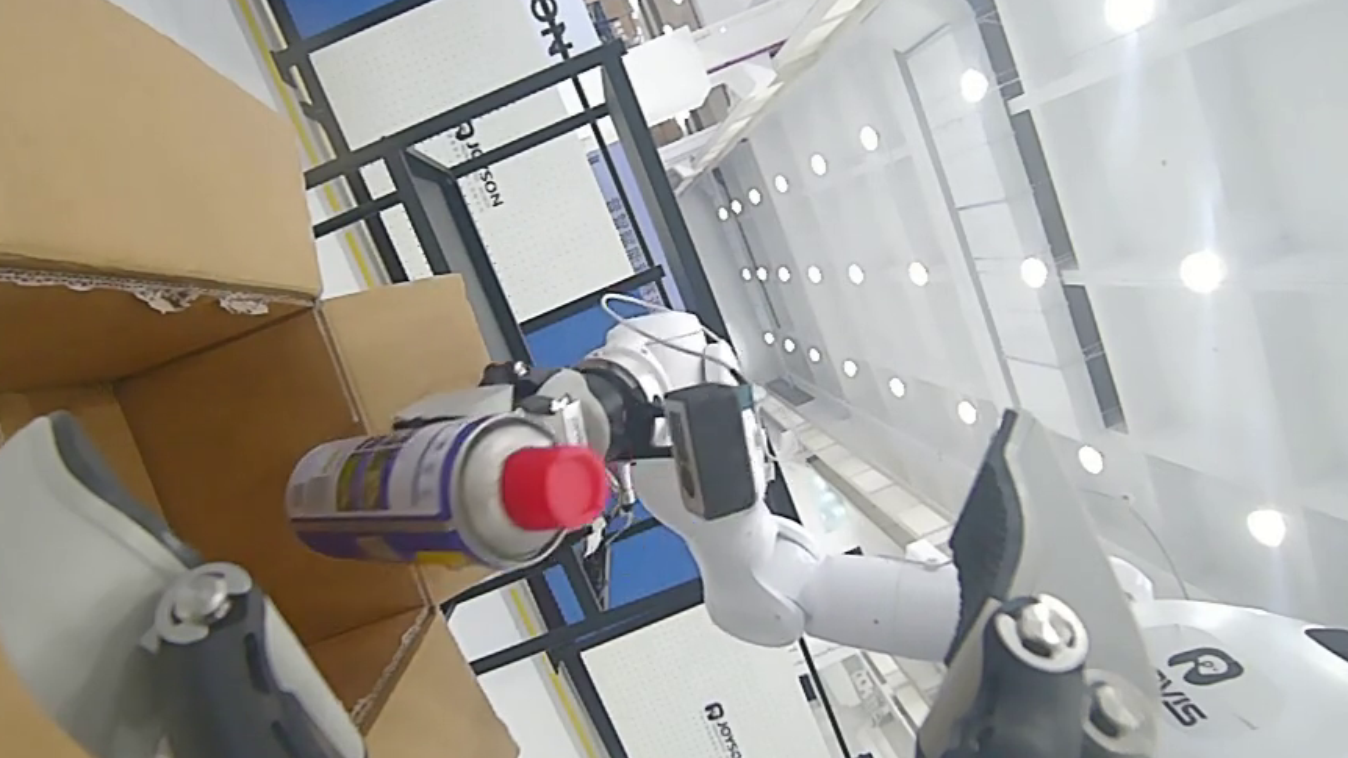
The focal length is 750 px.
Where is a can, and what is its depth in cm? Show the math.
Position in the image: (448, 491)
Endpoints: (448, 421), (448, 564)
Size in pixels = 564 − 421 = 143 px
True size ≈ 5.8 cm
Distance = focal length × true size ÷ size in pixels = 750 × 5.8 ÷ 143 = 30.4 cm
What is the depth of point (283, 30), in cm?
296.6
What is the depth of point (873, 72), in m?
5.80
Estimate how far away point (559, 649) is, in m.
1.17
